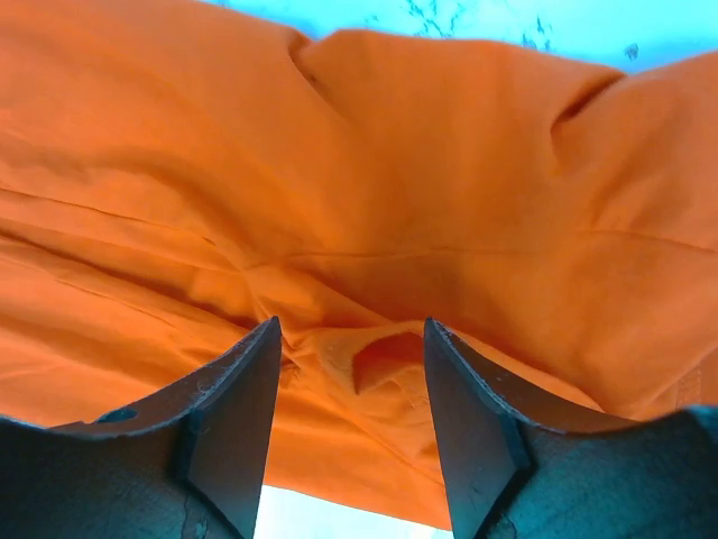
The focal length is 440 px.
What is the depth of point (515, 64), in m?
0.166
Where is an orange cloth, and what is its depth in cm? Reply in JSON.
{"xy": [213, 171], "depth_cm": 18.1}
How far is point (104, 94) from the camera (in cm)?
18.4
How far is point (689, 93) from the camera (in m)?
0.152
